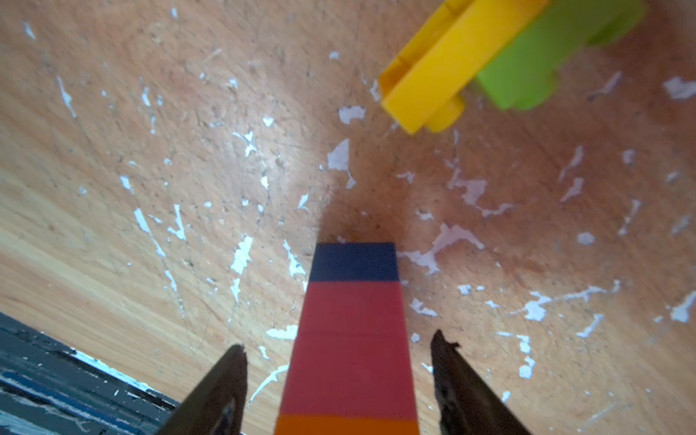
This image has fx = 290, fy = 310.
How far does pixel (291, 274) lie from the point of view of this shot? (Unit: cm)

12.5

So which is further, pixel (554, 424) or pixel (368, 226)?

pixel (554, 424)

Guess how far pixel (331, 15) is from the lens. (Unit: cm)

7.6

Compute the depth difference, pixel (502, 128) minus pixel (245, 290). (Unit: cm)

-4.3

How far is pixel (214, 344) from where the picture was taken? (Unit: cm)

15.4

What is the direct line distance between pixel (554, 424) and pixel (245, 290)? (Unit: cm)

18.2

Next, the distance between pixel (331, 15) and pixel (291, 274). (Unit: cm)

9.2

